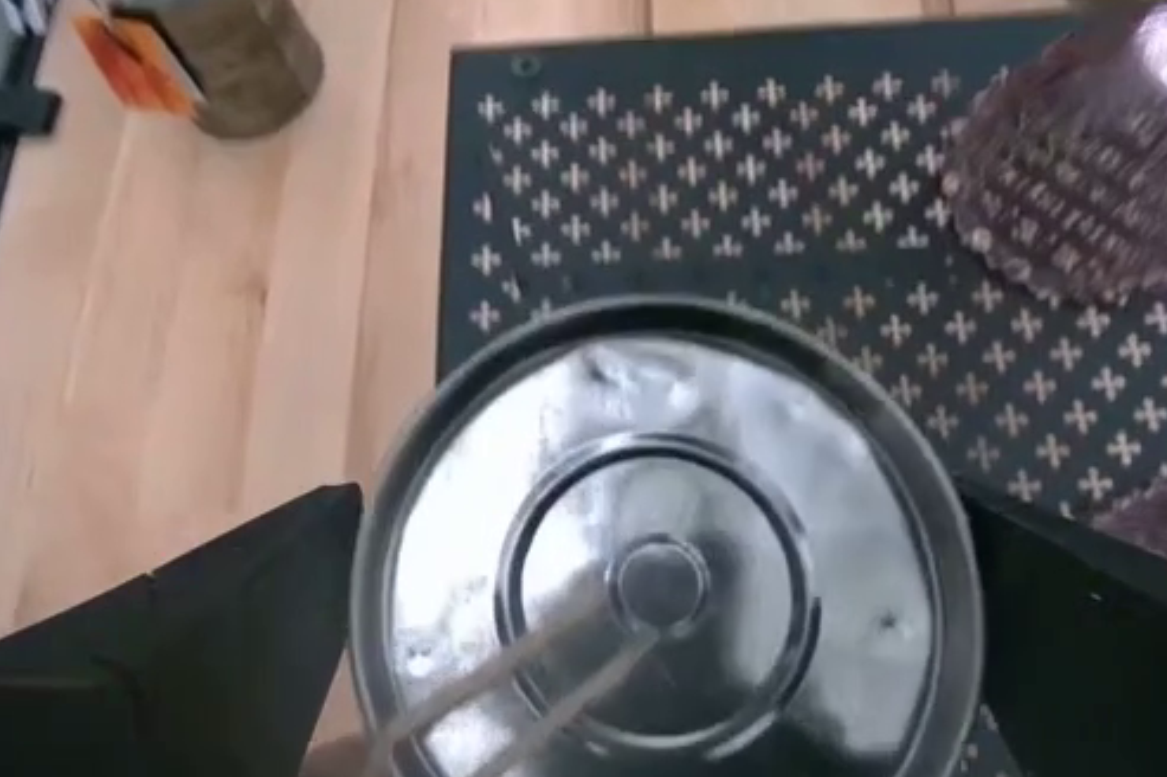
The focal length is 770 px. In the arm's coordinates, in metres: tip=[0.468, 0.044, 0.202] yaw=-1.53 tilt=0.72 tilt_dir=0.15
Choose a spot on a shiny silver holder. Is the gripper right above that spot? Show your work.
Shiny silver holder: pixel (659, 567)
Where the gripper would land: (650, 507)
Error right in the image ≈ 0.001 m
Error up in the image ≈ -0.009 m
Image right, in the arm's axes = (cos(yaw), sin(yaw)) = (cos(-1.53), sin(-1.53)) = (0.041, -0.999)
Image up, in the arm's axes = (-sin(yaw), cos(yaw)) = (0.999, 0.041)
Move = error right · image right + error up · image up = 0.001 · (0.041, -0.999) + (-0.009) · (0.999, 0.041) = (-0.009, -0.001) m
Goal = tip + move = (0.468, 0.044) + (-0.009, -0.001) = (0.459, 0.043) m
Length of the move = √((-0.009)² + (-0.001)²) = 0.009 m
Lined up (within 0.02 m)? 0.009 < 0.02, so yes
